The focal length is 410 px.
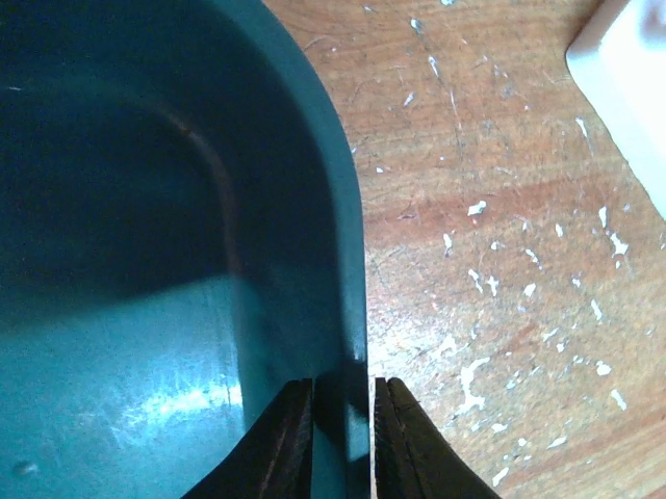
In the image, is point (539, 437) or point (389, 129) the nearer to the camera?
point (389, 129)

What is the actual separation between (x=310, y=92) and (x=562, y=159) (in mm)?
142

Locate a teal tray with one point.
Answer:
(156, 260)

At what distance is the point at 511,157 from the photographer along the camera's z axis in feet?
0.53

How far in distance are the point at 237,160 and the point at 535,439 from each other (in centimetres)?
19.5

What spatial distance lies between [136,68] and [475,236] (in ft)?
0.42

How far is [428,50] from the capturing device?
140mm

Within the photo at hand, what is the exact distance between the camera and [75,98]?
0.10 m

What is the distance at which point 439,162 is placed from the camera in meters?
0.15

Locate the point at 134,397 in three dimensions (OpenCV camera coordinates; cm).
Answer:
(-6.4, 4.4, 12.4)

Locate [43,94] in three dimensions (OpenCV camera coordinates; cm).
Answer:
(-7.2, -3.9, 9.8)

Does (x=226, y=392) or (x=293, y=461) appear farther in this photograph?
(x=226, y=392)

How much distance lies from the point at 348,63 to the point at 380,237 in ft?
0.20

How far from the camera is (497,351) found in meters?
0.18

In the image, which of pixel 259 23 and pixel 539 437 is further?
pixel 539 437

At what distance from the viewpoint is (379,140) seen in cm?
14.1

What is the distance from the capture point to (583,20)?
0.16 metres

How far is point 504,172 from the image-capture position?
0.16 meters
